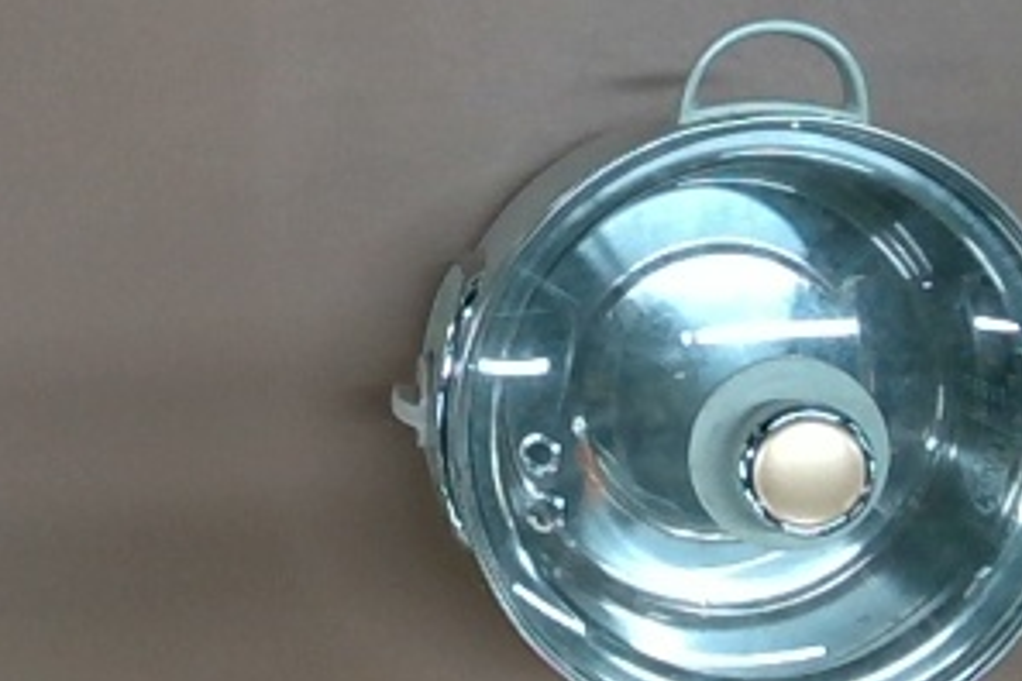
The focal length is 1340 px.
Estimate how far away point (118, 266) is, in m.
0.63
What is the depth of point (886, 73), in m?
0.61
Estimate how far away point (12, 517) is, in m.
0.64
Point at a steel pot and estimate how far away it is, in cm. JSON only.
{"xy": [748, 407], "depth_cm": 46.1}
